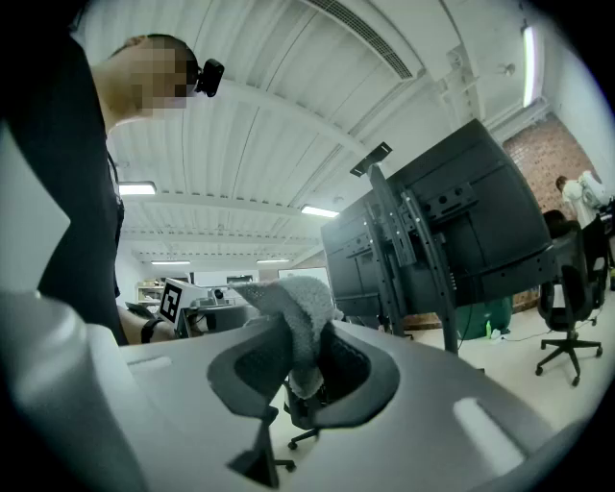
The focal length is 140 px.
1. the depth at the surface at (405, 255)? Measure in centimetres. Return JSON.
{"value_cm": 53.1}
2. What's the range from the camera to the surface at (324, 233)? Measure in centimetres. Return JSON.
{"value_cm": 114.6}
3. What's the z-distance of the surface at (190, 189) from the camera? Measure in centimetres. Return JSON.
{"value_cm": 180.1}
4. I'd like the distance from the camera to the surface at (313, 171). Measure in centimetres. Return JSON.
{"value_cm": 208.1}
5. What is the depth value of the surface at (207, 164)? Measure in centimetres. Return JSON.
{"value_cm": 152.6}
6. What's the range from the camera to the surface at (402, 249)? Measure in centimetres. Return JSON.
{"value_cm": 54.3}
